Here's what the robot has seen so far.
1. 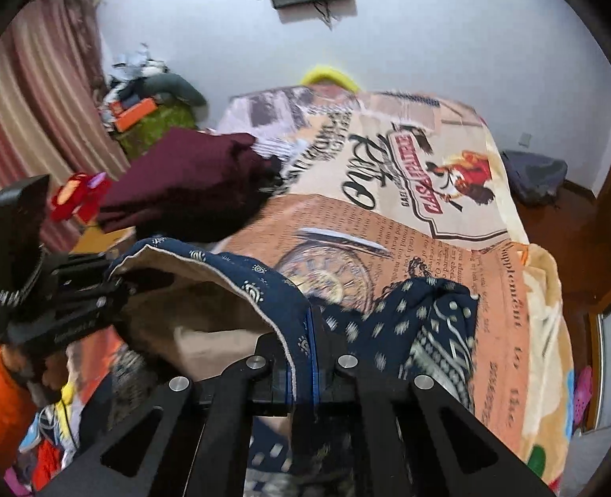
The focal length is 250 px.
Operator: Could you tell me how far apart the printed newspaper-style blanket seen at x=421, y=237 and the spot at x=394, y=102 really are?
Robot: 40.8 cm
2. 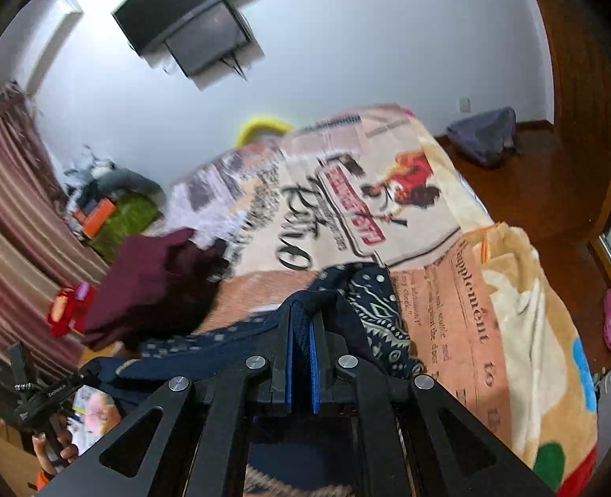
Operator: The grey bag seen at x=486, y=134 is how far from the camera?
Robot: 89.2 cm
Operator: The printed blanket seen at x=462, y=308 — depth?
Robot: 20.7 cm
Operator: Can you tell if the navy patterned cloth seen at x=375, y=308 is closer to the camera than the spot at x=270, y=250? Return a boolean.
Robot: true
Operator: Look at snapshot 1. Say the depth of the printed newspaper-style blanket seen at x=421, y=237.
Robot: 31.0 cm
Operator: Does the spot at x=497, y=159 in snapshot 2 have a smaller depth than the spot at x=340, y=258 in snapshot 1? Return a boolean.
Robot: false
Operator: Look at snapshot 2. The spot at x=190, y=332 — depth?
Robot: 35.3 cm
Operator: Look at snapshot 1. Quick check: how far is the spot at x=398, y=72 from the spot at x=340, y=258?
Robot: 123.2 cm
